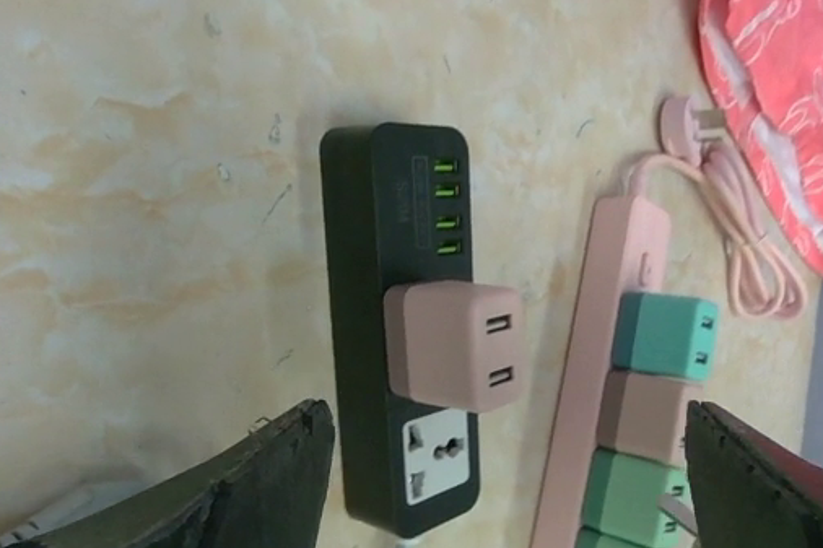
From the plug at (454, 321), is the black power strip at (397, 199) down or up in the frame?
Answer: Up.
Is the plug under 2 centimeters wide?
Answer: No.
Relative position in the image: is the plug right or left of the pink power strip at (627, 239)?
Answer: Left.
